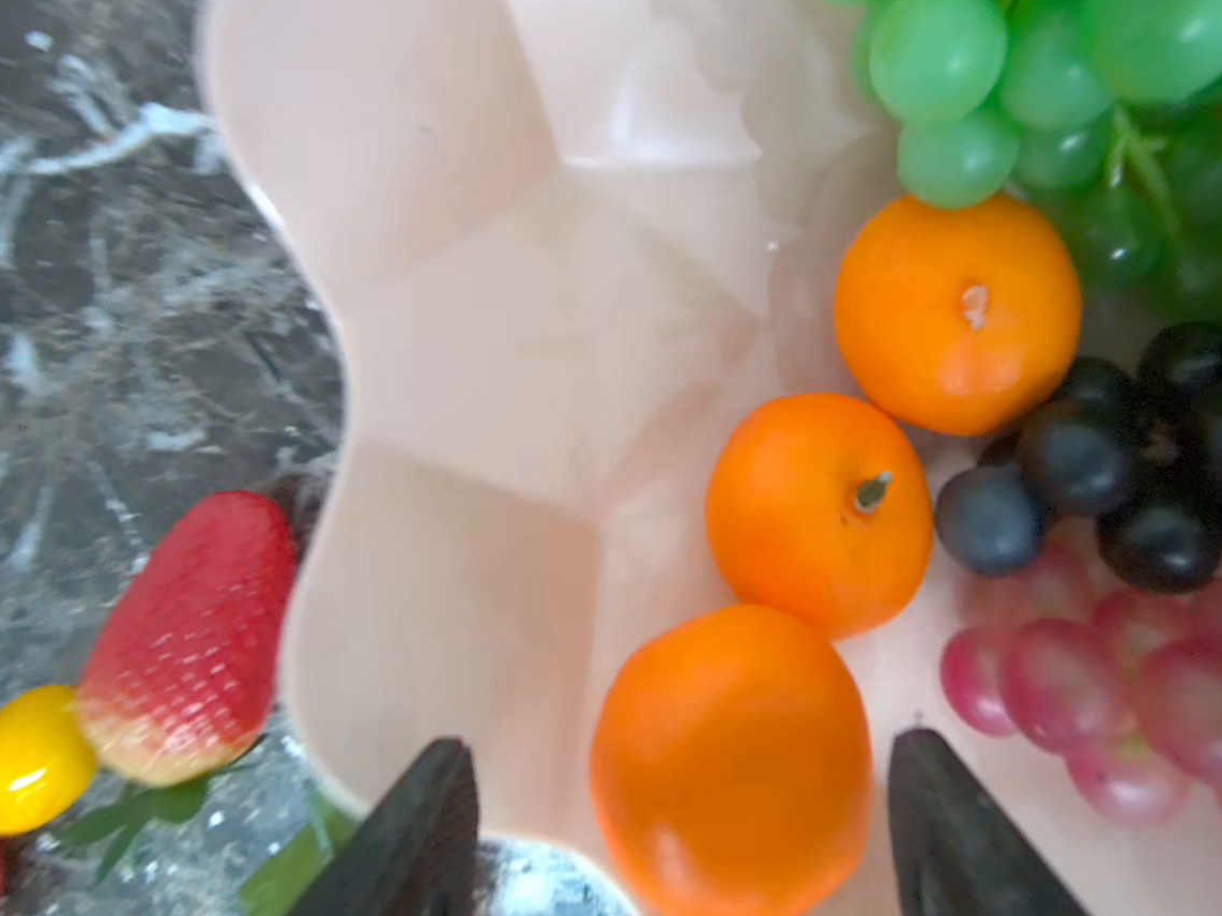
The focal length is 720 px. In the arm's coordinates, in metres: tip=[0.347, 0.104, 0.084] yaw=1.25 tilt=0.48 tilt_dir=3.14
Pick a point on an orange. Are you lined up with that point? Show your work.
Orange: at (732, 736)
Going straight down, the gripper lands at: (685, 747)
Error right in the picture: about 0.006 m
Error up in the picture: about 0.001 m
Picture right, in the arm's axes = (cos(yaw), sin(yaw)) = (cos(1.25), sin(1.25)) = (0.315, 0.949)
Picture up, in the arm's axes = (-sin(yaw), cos(yaw)) = (-0.949, 0.315)
Move = error right * picture right + error up * picture up = 0.006 * (0.315, 0.949) + 0.001 * (-0.949, 0.315) = (0.001, 0.006) m
Goal = tip + move = (0.347, 0.104) + (0.001, 0.006) = (0.348, 0.110) m
Distance to move = sqrt(0.001^2 + 0.006^2) = 0.006 m
Lined up (within 0.02 m)? 0.006 < 0.02, so yes
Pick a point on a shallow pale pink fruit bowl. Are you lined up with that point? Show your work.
Shallow pale pink fruit bowl: at (561, 148)
Going straight down, the gripper lands at: (685, 747)
Error right in the picture: about -0.028 m
Error up in the picture: about 0.088 m
Picture right, in the arm's axes = (cos(yaw), sin(yaw)) = (cos(1.25), sin(1.25)) = (0.315, 0.949)
Picture up, in the arm's axes = (-sin(yaw), cos(yaw)) = (-0.949, 0.315)
Move = error right * picture right + error up * picture up = -0.028 * (0.315, 0.949) + 0.088 * (-0.949, 0.315) = (-0.092, 0.001) m
Goal = tip + move = (0.347, 0.104) + (-0.092, 0.001) = (0.255, 0.105) m
Distance to move = sqrt((-0.092)^2 + 0.001^2) = 0.092 m
Lined up (within 0.02 m)? 0.092 >= 0.02, so no
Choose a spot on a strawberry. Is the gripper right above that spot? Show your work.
Strawberry: at (182, 666)
Going straight down, the gripper lands at: (685, 747)
Error right in the picture: about -0.114 m
Error up in the picture: about -0.010 m (measured in the arm's xy plane; from this camera angle, the point appears above the landing spot)
Picture right, in the arm's axes = (cos(yaw), sin(yaw)) = (cos(1.25), sin(1.25)) = (0.315, 0.949)
Picture up, in the arm's axes = (-sin(yaw), cos(yaw)) = (-0.949, 0.315)
Move = error right * picture right + error up * picture up = -0.114 * (0.315, 0.949) + (-0.010) * (-0.949, 0.315) = (-0.026, -0.111) m
Goal = tip + move = (0.347, 0.104) + (-0.026, -0.111) = (0.321, -0.007) m
Distance to move = sqrt((-0.026)^2 + (-0.111)^2) = 0.114 m
Lined up (within 0.02 m)? 0.114 >= 0.02, so no
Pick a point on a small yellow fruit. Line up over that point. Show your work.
Small yellow fruit: at (33, 763)
Going straight down, the gripper lands at: (685, 747)
Error right in the picture: about -0.162 m
Error up in the picture: about -0.038 m
Picture right, in the arm's axes = (cos(yaw), sin(yaw)) = (cos(1.25), sin(1.25)) = (0.315, 0.949)
Picture up, in the arm's axes = (-sin(yaw), cos(yaw)) = (-0.949, 0.315)
Move = error right * picture right + error up * picture up = -0.162 * (0.315, 0.949) + (-0.038) * (-0.949, 0.315) = (-0.015, -0.166) m
Goal = tip + move = (0.347, 0.104) + (-0.015, -0.166) = (0.332, -0.062) m
Distance to move = sqrt((-0.015)^2 + (-0.166)^2) = 0.167 m
Lined up before moving (within 0.02 m)? 0.167 >= 0.02, so no
